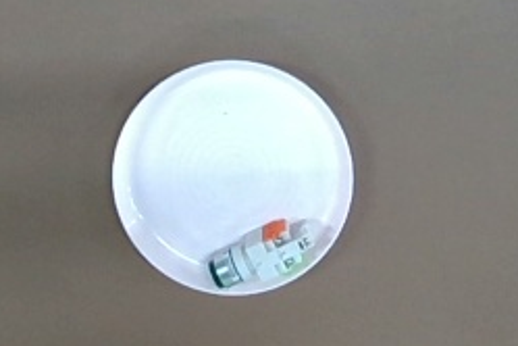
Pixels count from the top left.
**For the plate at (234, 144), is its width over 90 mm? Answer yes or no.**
yes

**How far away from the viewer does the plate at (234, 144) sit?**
Looks like 62.8 cm.

